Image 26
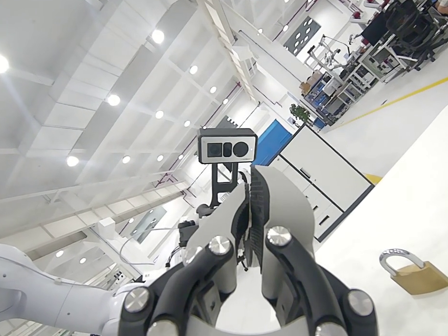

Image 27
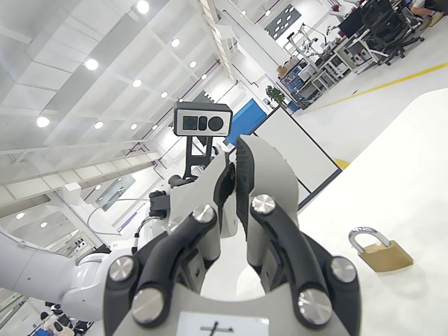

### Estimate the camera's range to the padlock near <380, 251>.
The depth is 23.8 cm.

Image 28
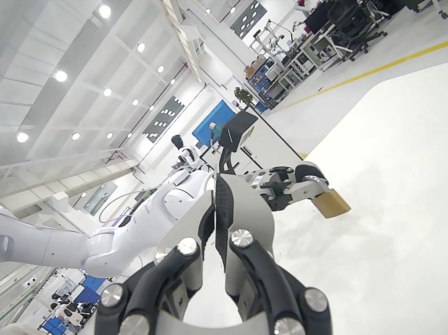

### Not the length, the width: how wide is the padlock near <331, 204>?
3.6 cm

